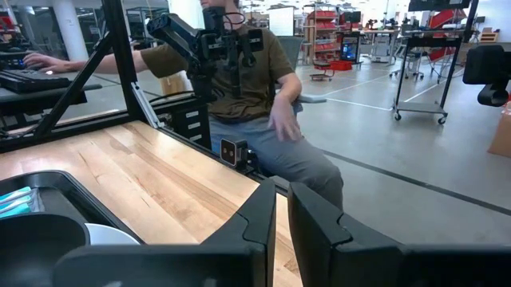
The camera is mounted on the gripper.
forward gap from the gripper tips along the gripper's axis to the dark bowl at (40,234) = 3.8 inches
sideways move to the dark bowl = 8.3 inches to the left
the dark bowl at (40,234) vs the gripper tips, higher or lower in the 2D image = lower
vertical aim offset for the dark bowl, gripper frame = 4.0 inches down
